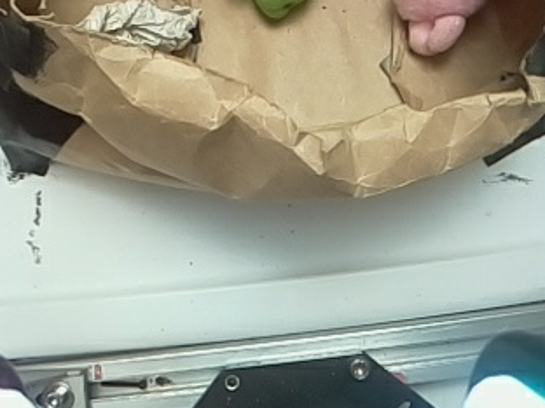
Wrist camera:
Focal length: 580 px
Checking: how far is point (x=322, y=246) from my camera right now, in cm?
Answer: Point (x=322, y=246) sits about 28.9 centimetres away.
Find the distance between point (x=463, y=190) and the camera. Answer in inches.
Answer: That's 11.7 inches.
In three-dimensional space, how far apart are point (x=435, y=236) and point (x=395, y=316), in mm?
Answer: I get 45 millimetres.
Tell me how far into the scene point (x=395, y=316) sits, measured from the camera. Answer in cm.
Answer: 29.0 centimetres, roughly.
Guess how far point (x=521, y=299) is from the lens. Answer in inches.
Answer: Depth: 11.6 inches.
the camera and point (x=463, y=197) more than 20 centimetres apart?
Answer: yes
